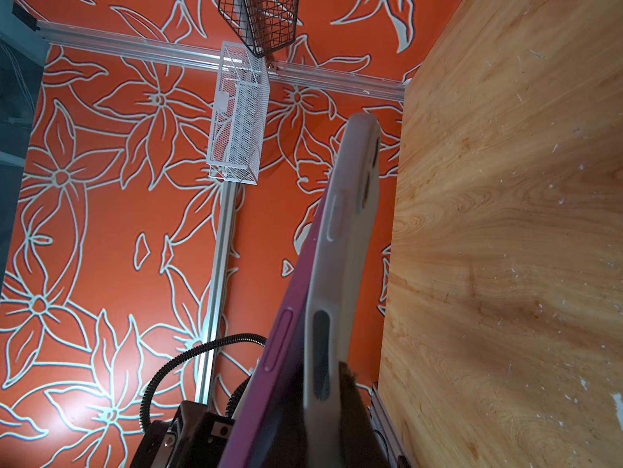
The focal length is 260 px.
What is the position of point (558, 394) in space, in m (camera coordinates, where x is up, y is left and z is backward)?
(-0.117, -0.195, -0.199)

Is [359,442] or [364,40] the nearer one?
[359,442]

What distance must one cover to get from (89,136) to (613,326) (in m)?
0.973

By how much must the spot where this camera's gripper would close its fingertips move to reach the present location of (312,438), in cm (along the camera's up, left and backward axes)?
(0.1, 0.3, 3.0)

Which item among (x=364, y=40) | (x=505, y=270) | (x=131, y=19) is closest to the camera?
(x=505, y=270)

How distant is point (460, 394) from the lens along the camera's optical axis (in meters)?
0.319

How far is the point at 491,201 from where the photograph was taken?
0.296 m

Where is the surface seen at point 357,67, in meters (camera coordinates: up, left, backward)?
(0.402, -0.120, -0.657)

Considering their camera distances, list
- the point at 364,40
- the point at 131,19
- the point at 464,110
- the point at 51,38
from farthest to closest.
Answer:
1. the point at 51,38
2. the point at 131,19
3. the point at 364,40
4. the point at 464,110

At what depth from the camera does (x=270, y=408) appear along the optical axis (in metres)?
0.074

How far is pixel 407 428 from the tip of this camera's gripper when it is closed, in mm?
477

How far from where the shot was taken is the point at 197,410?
22.4 centimetres

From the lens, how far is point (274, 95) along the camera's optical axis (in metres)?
0.709

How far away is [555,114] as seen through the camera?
222 millimetres

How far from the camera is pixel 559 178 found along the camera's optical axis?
8.41 inches

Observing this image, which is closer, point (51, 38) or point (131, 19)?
point (131, 19)

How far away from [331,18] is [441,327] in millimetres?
586

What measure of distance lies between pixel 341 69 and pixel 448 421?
72.5 cm

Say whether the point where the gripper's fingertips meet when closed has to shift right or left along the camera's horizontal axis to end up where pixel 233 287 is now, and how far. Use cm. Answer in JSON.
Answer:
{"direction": "left", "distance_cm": 20.2}

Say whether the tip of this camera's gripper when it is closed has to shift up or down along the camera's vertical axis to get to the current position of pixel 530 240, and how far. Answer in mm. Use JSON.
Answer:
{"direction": "up", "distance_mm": 42}

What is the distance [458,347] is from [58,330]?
872 millimetres

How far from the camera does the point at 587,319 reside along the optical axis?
0.600 ft

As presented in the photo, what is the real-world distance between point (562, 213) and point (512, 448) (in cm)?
20.3

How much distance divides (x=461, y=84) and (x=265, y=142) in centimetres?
47.5

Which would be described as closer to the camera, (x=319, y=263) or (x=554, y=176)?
(x=319, y=263)

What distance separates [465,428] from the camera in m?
0.305

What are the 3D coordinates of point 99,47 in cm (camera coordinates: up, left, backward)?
(45.1, 54.5, -69.1)
